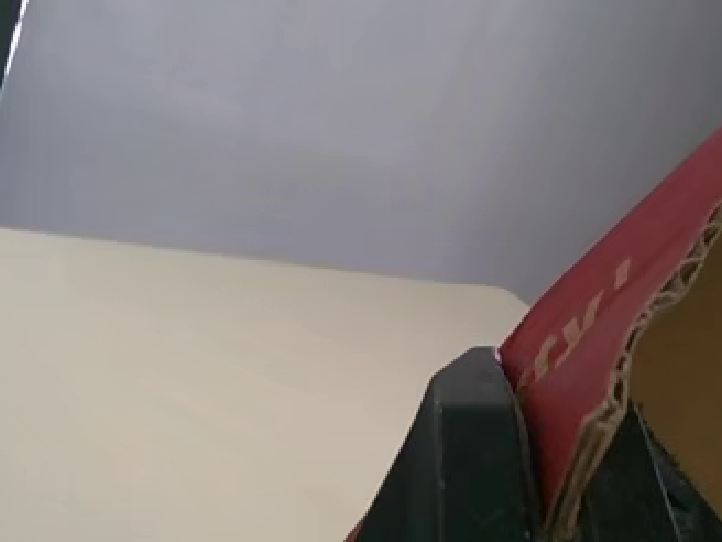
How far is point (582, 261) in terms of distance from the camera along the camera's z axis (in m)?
0.09

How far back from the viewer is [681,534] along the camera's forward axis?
2.42 inches

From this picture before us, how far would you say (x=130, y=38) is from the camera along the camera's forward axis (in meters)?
0.83

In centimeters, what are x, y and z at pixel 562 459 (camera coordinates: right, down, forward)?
(1.6, 1.5, 6.7)

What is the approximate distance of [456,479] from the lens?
6.5cm

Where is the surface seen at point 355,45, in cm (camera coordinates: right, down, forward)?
(-0.4, -23.6, 92.4)

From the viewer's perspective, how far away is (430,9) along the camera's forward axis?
942 mm

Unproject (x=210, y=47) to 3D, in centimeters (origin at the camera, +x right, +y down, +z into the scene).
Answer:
(-14.4, -21.6, 86.7)

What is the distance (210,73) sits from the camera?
0.88m

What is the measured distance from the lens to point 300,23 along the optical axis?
89.4 cm

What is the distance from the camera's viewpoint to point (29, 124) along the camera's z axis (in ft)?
2.71

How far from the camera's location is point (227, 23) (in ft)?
2.84
